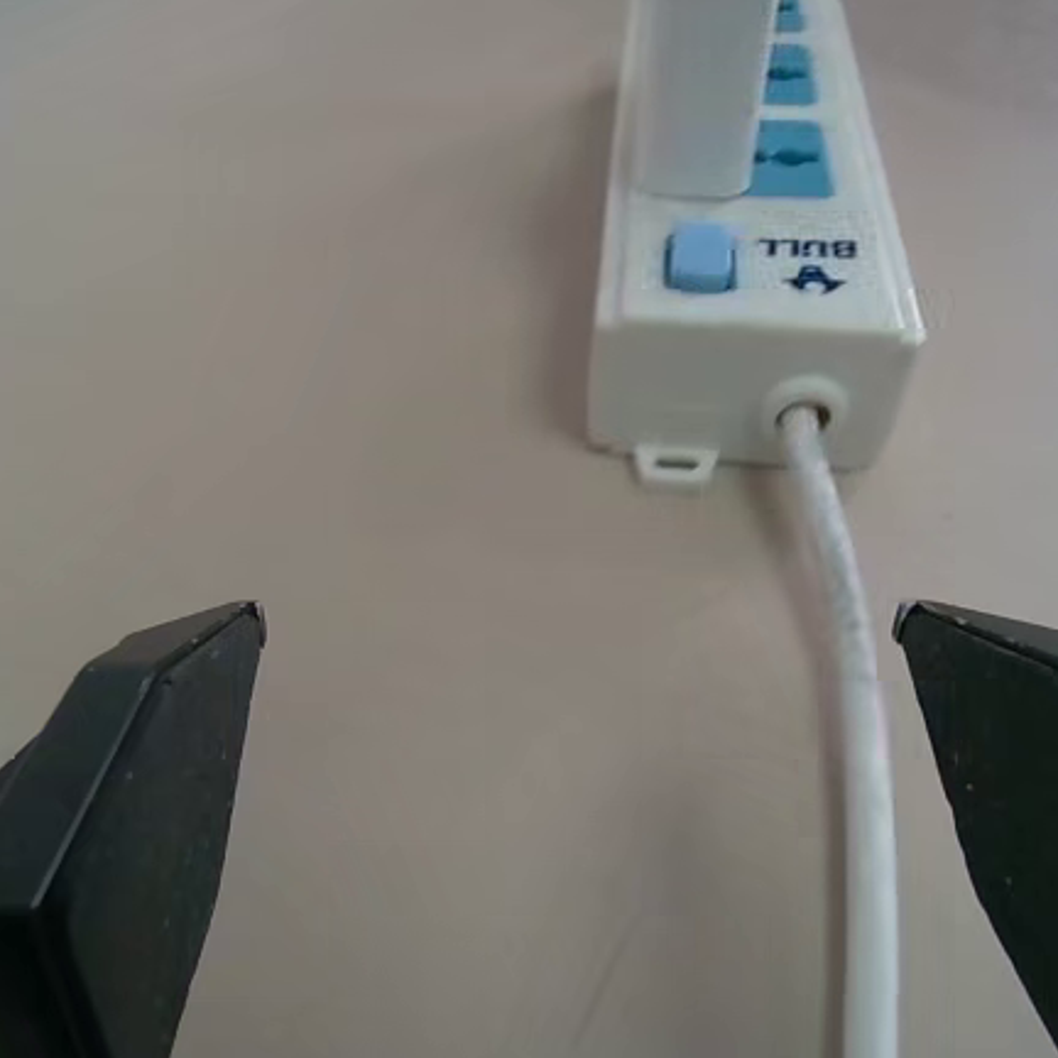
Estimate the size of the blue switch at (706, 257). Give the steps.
Actual size ≈ 1.2 cm
Endpoints: (667, 257), (733, 257)
Size in pixels = 733 - 667 = 66 px
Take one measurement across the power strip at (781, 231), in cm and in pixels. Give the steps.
Actual size ≈ 5.6 cm
Endpoints: (606, 231), (897, 231)
Size in pixels = 897 - 606 = 291 px
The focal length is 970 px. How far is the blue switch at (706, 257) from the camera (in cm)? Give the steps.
Depth = focal length * actual size / size in pixels = 970 * 1.2 / 66 = 17.6 cm
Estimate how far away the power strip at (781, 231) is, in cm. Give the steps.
Depth = focal length * actual size / size in pixels = 970 * 5.6 / 291 = 18.7 cm
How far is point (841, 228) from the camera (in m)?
0.185
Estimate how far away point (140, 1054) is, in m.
0.069
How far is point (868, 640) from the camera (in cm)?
15.9
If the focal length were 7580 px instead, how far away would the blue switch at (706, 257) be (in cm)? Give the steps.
Depth = focal length * actual size / size in pixels = 7580 * 1.2 / 66 = 137.8 cm
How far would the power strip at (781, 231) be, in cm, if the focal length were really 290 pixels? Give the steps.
Depth = focal length * actual size / size in pixels = 290 * 5.6 / 291 = 5.6 cm
